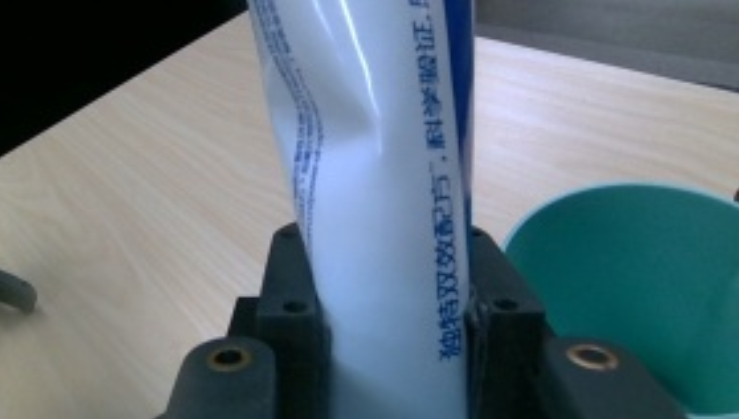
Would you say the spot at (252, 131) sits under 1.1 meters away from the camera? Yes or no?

Yes.

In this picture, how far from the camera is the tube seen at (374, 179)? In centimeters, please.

Around 7 centimeters.

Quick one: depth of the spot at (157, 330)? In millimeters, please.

I'd estimate 330 millimeters.

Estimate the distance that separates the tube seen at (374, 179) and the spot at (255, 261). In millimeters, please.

298 millimeters

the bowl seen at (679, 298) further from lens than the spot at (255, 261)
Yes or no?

No.

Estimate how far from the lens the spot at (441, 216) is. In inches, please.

3 inches, roughly.

